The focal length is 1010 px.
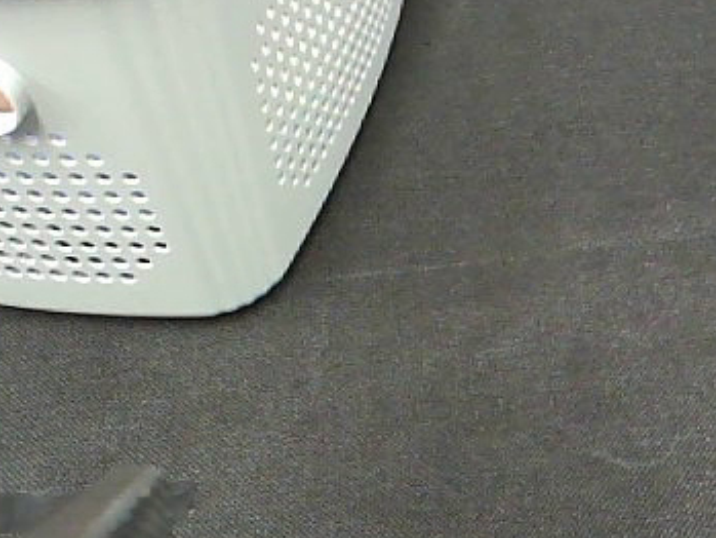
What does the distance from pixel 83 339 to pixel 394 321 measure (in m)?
0.135

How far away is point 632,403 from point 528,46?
0.235 m

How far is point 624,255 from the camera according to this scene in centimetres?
45.0

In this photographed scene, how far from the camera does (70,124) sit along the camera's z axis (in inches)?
14.48

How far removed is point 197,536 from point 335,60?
21.3 cm

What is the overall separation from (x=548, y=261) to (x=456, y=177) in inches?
2.75

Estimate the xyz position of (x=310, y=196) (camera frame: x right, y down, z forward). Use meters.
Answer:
(-0.021, -0.033, 0.459)

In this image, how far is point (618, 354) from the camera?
417 millimetres

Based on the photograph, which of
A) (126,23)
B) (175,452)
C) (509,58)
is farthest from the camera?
(509,58)

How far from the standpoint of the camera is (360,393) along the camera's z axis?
1.377 ft

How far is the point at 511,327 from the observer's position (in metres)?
0.432

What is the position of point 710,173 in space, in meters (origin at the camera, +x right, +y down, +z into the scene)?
(0.170, -0.046, 0.476)

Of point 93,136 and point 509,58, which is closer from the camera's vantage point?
point 93,136

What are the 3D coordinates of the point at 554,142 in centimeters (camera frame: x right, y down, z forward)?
(9.9, -6.4, 50.3)

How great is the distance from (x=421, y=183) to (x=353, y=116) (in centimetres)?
4.8

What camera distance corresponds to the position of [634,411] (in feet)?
1.306

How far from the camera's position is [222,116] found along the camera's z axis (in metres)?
0.376

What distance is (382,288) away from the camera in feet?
1.491

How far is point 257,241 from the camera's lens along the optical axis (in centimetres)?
42.6

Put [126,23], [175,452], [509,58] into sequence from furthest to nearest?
[509,58]
[175,452]
[126,23]

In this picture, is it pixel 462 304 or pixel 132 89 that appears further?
pixel 462 304

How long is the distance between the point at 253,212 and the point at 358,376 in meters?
0.080

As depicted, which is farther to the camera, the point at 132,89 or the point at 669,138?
the point at 669,138
